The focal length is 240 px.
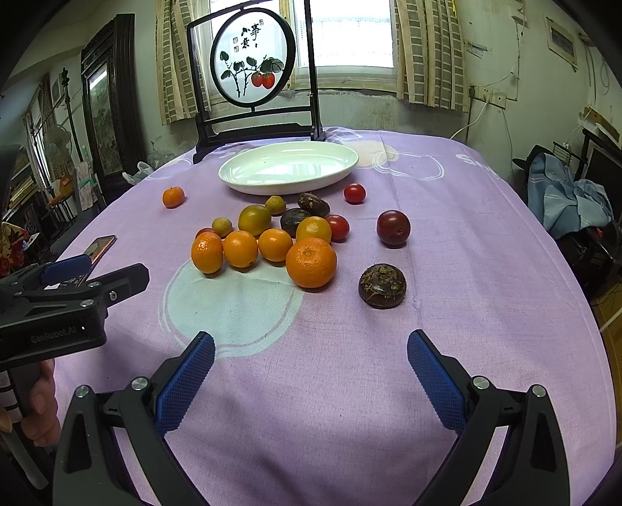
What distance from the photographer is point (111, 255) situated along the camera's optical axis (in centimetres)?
29.0

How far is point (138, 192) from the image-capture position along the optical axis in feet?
1.479

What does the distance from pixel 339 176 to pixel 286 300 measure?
0.723 feet

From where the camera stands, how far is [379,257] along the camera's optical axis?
246 millimetres

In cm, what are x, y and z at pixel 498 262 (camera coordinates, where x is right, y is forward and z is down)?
(21.6, 21.5, -0.3)

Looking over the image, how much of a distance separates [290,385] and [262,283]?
0.347 ft

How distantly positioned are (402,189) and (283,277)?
0.246 metres

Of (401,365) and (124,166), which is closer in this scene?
(401,365)

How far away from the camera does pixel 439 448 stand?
4.08 inches

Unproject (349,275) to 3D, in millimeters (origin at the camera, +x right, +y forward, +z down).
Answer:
(36, 229, 10)

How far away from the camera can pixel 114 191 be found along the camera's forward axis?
1.302 meters

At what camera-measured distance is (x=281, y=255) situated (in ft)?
0.777

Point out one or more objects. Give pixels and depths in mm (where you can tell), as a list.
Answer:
- black stand (251, 62): 427 mm
- dark red plum (393, 228): 240 mm
- phone (102, 246)
- white oval plate (249, 183)

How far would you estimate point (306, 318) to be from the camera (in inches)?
7.70

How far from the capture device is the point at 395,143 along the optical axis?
20.27 inches

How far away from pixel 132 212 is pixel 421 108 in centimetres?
121.7

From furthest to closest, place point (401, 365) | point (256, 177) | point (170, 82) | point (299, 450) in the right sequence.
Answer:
point (170, 82), point (256, 177), point (401, 365), point (299, 450)

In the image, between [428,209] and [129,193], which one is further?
[129,193]
